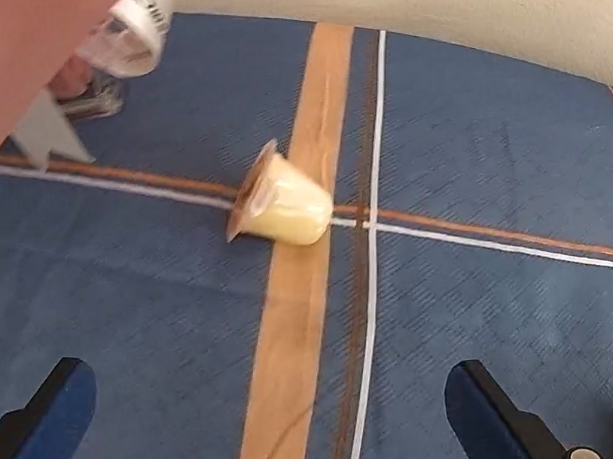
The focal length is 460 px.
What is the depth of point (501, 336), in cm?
18.5
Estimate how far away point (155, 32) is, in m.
0.146
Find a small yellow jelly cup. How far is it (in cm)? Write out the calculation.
Position in the image: (285, 206)
Opposite edges: (278, 243), (284, 156)
Size in pixels = √((284 − 278)² + (243 − 156)²) = 87 px
True size ≈ 3.9 cm
Distance from the camera = focal length × true size / size in pixels = 460 × 3.9 / 87 = 20.6 cm
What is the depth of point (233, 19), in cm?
28.9
